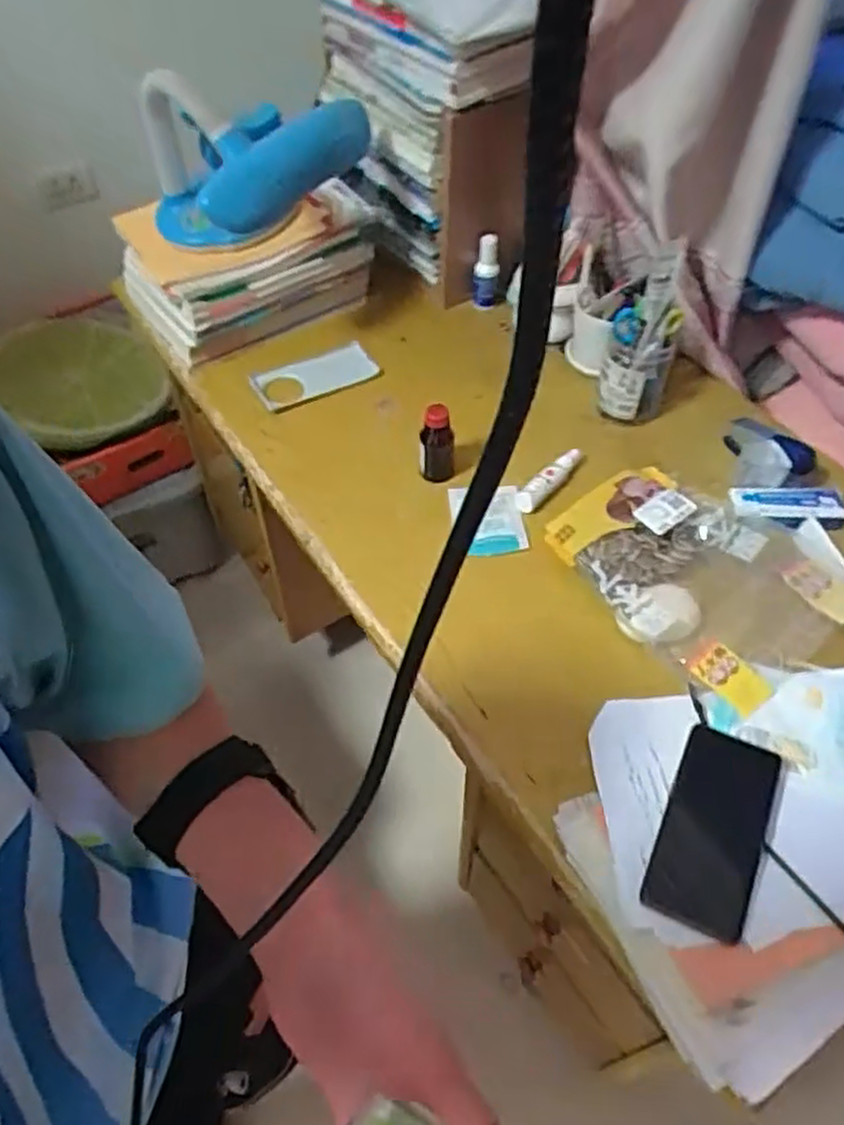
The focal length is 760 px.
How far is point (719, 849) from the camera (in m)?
0.629
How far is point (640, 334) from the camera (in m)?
0.915
